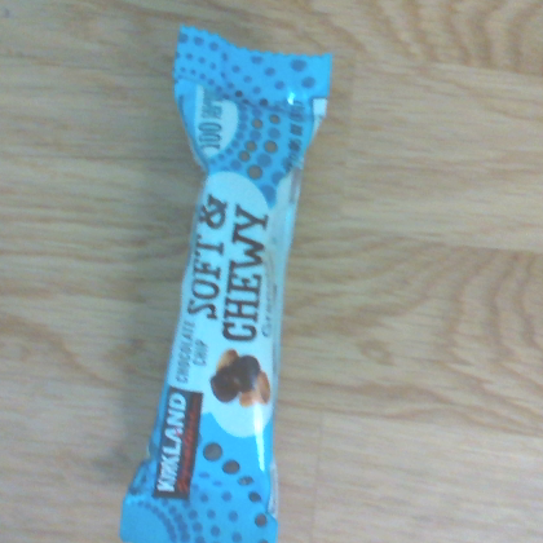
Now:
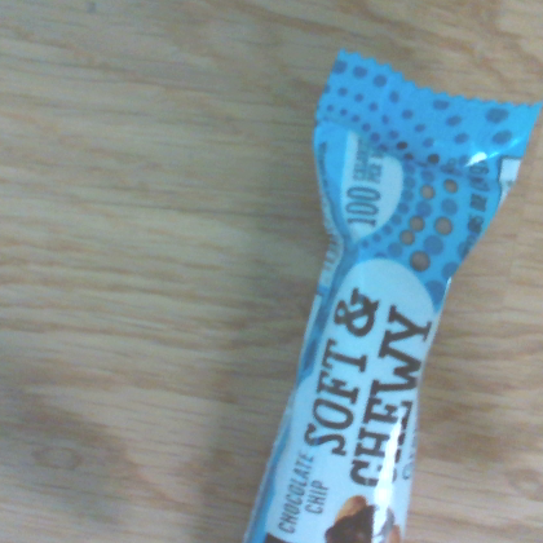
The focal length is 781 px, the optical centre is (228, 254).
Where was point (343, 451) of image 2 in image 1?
[215, 316]
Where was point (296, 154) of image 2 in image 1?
[173, 111]
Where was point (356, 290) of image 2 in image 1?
[210, 195]
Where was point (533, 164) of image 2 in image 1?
[351, 108]
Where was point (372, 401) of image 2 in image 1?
[231, 276]
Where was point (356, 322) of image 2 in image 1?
[213, 219]
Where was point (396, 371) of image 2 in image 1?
[245, 252]
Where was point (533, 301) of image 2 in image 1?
[361, 209]
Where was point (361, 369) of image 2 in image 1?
[220, 253]
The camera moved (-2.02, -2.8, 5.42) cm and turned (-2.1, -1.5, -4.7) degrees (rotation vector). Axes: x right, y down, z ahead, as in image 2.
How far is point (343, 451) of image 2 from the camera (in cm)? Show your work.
Match in image 1: (215, 316)
Lens distortion: small
Without the rotation = (215, 316) rotated by (2.1, 1.5, 4.7) degrees = (232, 287)
Disparity in y = 287 − 451 = -164 px
Pixels from centre = 287 − 254 = 33 px
Depth = (focal length × move down − pixels from centre × move ahead) / disparity = (781 × (-2.8) − 33 × 5.42) / (-164) = (-2186.8 − 178.86) / (-164) = -2365.66 / (-164) = 14.4 cm
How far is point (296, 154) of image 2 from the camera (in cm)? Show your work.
Match in image 1: (173, 111)
Lens distortion: small
Without the rotation = (173, 111) rotated by (2.1, 1.5, 4.7) degrees = (206, 78)
Disparity in x = 206 − 296 = -90 px
Pixels from centre = 206 − 228 = -22 px
Depth = (focal length × move right − pixels from centre × move ahead) / disparity = (781 × (-2.02) − (-22) × 5.42) / (-90) = (-1577.62 − (-119.24)) / (-90) = -1458.38 / (-90) = 16.2 cm
